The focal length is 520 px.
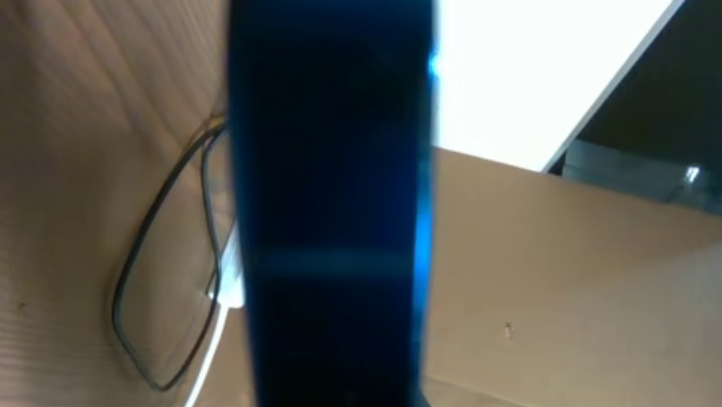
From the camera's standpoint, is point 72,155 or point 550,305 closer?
point 72,155

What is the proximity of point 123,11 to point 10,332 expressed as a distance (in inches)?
6.59

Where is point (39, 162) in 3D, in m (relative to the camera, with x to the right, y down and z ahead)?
(-0.147, -0.019, 0.238)

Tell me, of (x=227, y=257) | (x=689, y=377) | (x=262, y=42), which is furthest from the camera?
(x=689, y=377)

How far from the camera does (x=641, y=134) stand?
3.108ft

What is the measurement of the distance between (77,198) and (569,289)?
0.815 m

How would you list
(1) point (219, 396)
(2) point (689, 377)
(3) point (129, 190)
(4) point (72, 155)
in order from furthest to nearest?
(2) point (689, 377)
(1) point (219, 396)
(3) point (129, 190)
(4) point (72, 155)

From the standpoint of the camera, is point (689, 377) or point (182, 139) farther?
point (689, 377)

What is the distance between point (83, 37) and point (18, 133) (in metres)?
0.054

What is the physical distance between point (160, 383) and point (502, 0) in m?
0.526

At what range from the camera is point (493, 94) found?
770mm

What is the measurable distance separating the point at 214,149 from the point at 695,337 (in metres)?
0.845

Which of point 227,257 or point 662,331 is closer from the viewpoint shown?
point 227,257

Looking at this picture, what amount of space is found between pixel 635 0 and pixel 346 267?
1.993 ft

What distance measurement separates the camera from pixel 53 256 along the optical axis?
0.265m

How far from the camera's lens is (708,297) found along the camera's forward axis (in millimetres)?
863

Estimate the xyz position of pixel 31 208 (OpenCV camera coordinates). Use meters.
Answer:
(-0.153, 0.002, 0.240)

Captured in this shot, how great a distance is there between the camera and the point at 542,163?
0.945 meters

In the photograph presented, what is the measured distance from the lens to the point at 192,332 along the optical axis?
47.2cm

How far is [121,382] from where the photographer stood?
37.2 cm

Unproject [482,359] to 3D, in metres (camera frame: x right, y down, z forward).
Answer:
(0.206, 0.265, 0.865)

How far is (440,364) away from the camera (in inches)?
34.20

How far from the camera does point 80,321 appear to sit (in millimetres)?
304
